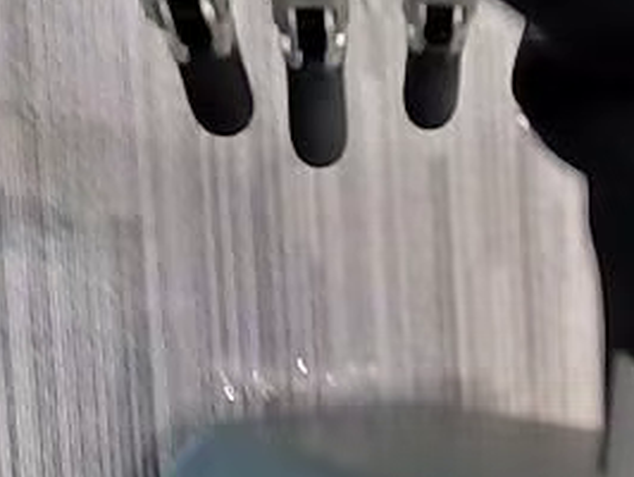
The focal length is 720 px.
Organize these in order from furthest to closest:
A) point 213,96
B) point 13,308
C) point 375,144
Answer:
point 375,144 > point 13,308 > point 213,96

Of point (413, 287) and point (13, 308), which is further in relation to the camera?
point (413, 287)

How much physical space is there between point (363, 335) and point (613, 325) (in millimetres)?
558

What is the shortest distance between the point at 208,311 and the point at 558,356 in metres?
0.406

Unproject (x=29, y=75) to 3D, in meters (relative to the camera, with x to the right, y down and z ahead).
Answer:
(-0.211, -0.121, 0.566)

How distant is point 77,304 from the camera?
568mm

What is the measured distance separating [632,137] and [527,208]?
2.380ft

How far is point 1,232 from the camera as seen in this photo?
551mm

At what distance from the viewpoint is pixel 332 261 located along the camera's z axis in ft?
2.156

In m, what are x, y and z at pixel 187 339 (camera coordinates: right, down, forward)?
(-0.105, 0.083, 0.600)

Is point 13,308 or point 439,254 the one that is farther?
point 439,254

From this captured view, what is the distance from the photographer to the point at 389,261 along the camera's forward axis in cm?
68.5

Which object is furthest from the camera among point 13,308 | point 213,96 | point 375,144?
point 375,144

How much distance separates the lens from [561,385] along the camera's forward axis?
30.70 inches

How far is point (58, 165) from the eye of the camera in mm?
569

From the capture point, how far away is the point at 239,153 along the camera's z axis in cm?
62.6

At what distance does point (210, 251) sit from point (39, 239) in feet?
0.423

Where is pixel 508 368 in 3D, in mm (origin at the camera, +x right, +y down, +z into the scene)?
(206, 138, 745)

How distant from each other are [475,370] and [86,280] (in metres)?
0.386

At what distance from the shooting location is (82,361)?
56.6 centimetres

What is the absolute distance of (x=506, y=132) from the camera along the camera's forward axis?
75.6 cm

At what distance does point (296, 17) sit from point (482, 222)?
593mm

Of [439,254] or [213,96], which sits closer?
[213,96]
